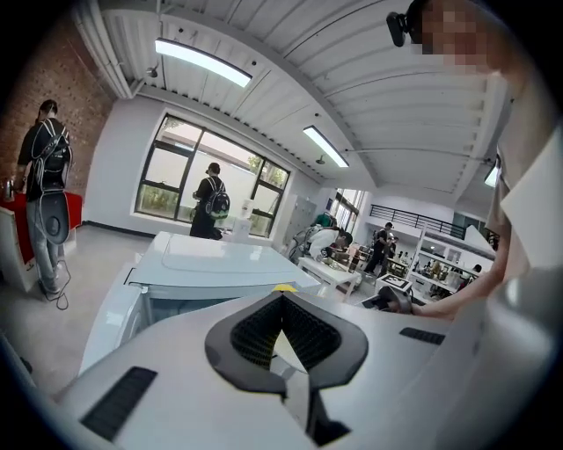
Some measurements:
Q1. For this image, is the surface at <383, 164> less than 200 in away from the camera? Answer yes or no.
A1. Yes.

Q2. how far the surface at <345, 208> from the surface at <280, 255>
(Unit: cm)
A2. About 587.8 cm.

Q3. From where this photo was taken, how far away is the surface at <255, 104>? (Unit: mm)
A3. About 1808 mm.

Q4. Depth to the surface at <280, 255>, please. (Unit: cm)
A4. About 55.4 cm.

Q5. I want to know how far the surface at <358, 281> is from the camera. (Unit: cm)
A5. About 288.1 cm.

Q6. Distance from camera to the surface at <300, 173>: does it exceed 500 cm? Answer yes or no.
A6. No.

